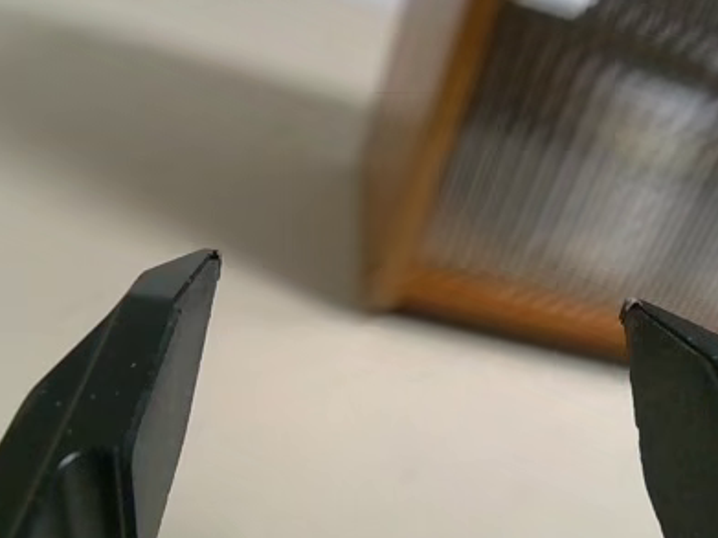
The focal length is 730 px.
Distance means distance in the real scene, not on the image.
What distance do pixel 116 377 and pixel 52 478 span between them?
1.2 cm

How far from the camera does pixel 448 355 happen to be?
224 mm

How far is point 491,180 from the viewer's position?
0.722ft

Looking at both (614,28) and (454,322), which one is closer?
(614,28)

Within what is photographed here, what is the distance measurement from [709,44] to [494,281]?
0.095m

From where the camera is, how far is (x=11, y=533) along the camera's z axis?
0.198 feet

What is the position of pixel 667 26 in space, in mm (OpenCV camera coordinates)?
(85, -67, 195)

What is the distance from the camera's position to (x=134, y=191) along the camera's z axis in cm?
26.9

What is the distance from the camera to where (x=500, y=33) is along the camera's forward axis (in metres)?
0.195

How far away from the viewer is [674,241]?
0.232 metres

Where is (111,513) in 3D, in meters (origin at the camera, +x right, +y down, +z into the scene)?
(-0.024, 0.023, 0.070)

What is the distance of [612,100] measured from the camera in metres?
0.206

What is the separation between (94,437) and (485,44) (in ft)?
0.532

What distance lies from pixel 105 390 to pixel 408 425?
0.432ft

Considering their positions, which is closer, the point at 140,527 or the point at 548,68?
the point at 140,527

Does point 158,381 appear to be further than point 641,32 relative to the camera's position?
No

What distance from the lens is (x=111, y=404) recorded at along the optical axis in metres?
0.071

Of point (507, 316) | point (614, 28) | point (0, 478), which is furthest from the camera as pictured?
point (507, 316)

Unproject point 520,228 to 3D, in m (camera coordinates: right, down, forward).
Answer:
(0.051, -0.013, 0.229)

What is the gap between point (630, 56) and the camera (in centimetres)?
19.9

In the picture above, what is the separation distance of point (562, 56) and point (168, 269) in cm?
14.5

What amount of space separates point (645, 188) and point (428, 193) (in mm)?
68

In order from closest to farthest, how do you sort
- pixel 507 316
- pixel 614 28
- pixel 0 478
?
pixel 0 478 < pixel 614 28 < pixel 507 316
